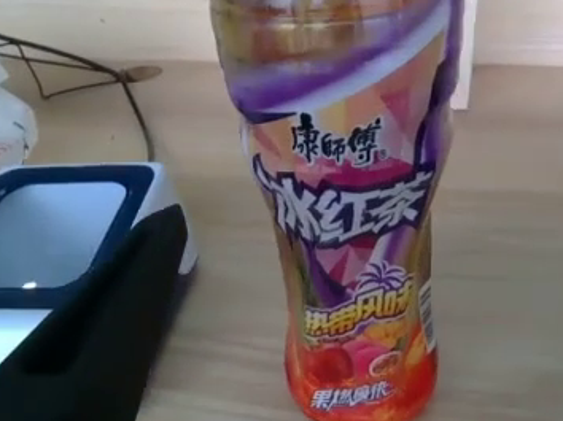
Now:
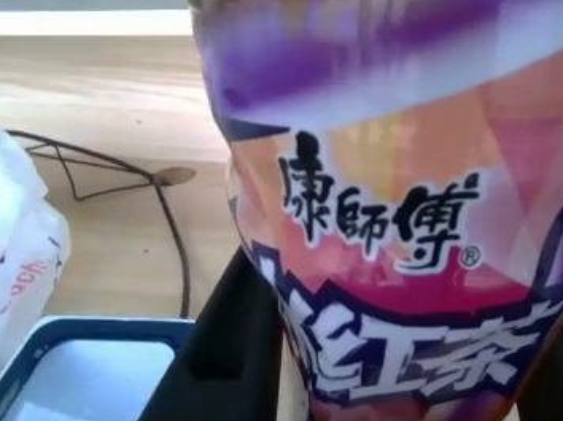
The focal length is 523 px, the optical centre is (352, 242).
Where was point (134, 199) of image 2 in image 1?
[101, 95]
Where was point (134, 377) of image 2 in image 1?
[90, 209]
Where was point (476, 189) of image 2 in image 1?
moved
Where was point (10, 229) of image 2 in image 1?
out of view
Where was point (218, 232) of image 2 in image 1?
[184, 120]
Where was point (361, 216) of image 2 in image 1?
moved
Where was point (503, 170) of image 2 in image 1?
moved
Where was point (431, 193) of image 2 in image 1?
moved
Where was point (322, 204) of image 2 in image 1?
moved
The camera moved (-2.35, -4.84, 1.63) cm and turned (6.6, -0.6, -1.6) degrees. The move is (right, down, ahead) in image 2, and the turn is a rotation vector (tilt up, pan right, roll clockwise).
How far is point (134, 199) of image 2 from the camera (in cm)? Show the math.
Same point in image 1: (101, 95)
Lens distortion: small
With the camera's turn undone = (101, 95) rotated by (-6.6, 0.6, 1.6) degrees = (117, 152)
Shift in y = 152 - 199 = -47 px
Pixels from centre = 152 - 242 = -90 px
Depth = (focal length * move down - pixels from centre * move ahead) / shift = (523 * (-4.84) - (-90) * 1.63) / (-47) = (-2531.32 - (-146.7)) / (-47) = -2384.62 / (-47) = 50.7 cm
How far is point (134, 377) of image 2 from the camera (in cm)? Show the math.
Same point in image 1: (90, 209)
Lens distortion: small
With the camera's turn undone = (90, 209) rotated by (-6.6, 0.6, 1.6) degrees = (97, 262)
Shift in y = 262 - 377 = -115 px
Pixels from centre = 262 - 242 = 20 px
Depth = (focal length * move down - pixels from centre * move ahead) / shift = (523 * (-4.84) - 20 * 1.63) / (-115) = (-2531.32 - 32.6) / (-115) = -2563.92 / (-115) = 22.3 cm
